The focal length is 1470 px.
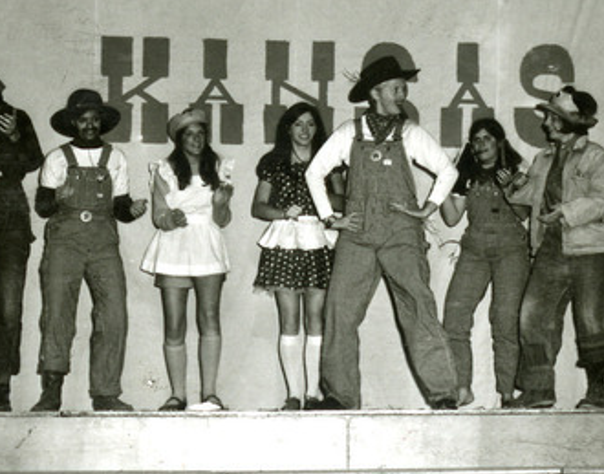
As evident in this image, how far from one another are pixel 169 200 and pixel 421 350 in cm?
166

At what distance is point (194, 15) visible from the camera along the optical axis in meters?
8.76

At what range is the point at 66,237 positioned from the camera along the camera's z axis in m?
8.14

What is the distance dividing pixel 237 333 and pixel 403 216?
142 cm

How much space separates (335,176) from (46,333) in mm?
1842

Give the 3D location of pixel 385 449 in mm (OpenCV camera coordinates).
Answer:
(430, 1093, 7622)

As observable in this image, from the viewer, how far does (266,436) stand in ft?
25.1

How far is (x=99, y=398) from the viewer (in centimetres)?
818

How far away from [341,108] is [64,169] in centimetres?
170

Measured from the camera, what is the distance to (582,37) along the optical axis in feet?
28.9

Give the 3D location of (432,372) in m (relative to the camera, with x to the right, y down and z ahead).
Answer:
(0.70, 0.72, 7.83)

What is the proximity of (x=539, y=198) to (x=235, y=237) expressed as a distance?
181 centimetres

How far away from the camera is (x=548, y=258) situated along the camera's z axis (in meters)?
8.19

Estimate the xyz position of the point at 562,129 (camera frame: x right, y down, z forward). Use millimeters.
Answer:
(1495, -619, 8378)

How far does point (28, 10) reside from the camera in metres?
8.71

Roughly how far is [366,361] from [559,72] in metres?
2.09

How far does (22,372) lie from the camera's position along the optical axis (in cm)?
876

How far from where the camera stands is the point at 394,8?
8.78m
